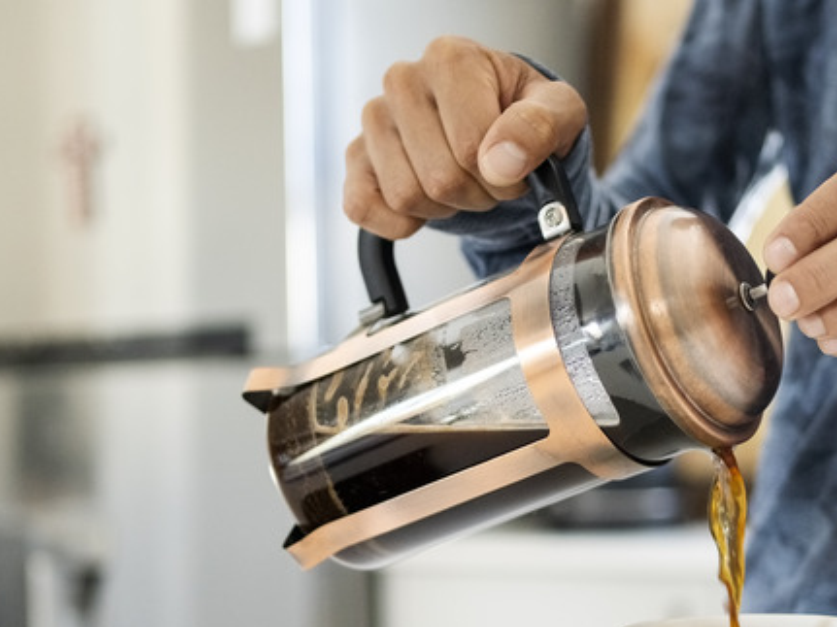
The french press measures 12.4 centimetres across.
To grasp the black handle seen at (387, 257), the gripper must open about 4.2 centimetres.
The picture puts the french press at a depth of 94.0 centimetres.
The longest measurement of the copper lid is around 10.0 centimetres.
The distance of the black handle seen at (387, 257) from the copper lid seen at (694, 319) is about 20.1 centimetres.
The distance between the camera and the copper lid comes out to 90.9 centimetres.
